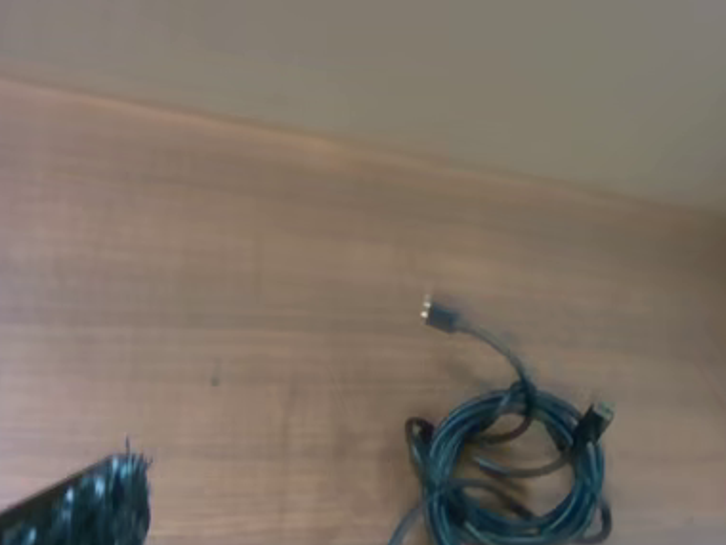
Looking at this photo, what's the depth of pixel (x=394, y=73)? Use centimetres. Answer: 57 cm
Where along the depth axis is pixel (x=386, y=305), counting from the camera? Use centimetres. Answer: 49 cm
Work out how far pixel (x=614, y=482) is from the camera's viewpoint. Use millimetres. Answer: 428 mm
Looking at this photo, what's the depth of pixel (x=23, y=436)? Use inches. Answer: 14 in
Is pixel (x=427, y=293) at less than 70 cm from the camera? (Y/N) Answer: Y
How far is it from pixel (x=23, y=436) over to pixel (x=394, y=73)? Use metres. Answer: 0.40 m
